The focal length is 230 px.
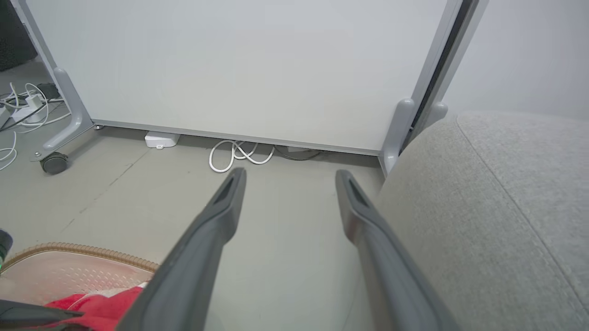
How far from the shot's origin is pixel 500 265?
149mm

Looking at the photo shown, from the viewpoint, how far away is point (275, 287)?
16.87 inches

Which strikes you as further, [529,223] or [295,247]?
[295,247]

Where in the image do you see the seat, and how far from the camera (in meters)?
[482, 193], 0.189 meters

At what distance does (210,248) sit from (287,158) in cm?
65.3

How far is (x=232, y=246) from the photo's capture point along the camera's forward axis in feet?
1.598

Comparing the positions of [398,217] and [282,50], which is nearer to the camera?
[398,217]

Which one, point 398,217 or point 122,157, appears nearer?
point 398,217

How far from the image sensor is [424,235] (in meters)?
0.230

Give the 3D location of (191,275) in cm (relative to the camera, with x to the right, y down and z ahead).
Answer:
(-2.8, 3.0, 6.1)

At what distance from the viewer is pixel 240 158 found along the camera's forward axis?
2.316ft

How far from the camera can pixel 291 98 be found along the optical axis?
575 millimetres

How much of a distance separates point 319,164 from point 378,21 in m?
0.403

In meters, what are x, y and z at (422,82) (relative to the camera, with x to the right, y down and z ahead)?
(0.302, -0.191, 0.509)

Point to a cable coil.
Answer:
(239,154)

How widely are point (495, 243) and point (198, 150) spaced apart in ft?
2.426

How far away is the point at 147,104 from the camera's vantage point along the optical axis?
644mm

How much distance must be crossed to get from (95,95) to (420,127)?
92.3 cm

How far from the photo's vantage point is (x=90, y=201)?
21.82 inches
